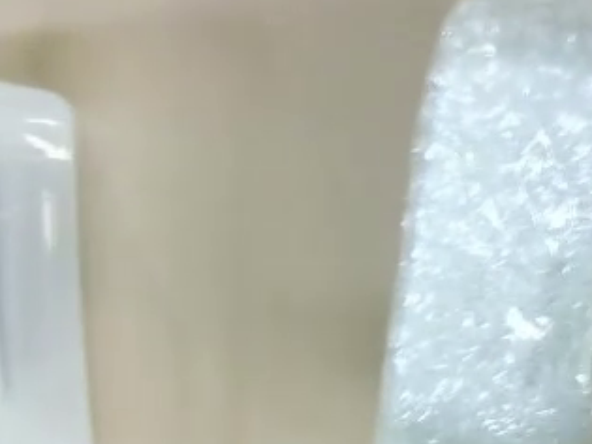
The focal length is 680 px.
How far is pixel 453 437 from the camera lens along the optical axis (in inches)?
5.99

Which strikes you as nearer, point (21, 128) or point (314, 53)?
point (314, 53)

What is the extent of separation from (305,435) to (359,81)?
0.140 m

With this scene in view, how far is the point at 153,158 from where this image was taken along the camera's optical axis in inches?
11.44

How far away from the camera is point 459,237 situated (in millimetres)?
148

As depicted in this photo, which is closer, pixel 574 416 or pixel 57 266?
pixel 574 416

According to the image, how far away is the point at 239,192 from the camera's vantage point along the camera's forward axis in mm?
270

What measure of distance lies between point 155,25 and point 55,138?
0.221 ft

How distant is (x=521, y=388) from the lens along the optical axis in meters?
0.143

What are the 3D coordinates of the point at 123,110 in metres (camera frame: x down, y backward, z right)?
(-0.051, -0.297, -0.078)

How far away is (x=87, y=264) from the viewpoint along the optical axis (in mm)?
318

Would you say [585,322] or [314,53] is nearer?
[585,322]

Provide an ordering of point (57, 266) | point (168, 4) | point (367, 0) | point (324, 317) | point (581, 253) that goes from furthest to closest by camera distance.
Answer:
point (57, 266) → point (168, 4) → point (324, 317) → point (367, 0) → point (581, 253)

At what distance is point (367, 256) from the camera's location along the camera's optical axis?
0.801 feet

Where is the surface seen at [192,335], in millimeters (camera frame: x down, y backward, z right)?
(48, -290, -45)

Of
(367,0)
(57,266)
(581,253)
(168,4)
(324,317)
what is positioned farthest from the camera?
(57,266)

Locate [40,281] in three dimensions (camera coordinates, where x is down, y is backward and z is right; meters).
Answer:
(0.024, -0.295, -0.117)

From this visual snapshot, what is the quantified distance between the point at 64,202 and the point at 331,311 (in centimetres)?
14.0

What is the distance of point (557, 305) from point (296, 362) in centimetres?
14.4

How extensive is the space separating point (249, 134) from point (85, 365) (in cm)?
14.9

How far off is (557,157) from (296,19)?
14.2cm

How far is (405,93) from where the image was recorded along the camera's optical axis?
0.231 metres

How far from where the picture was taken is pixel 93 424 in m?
0.334
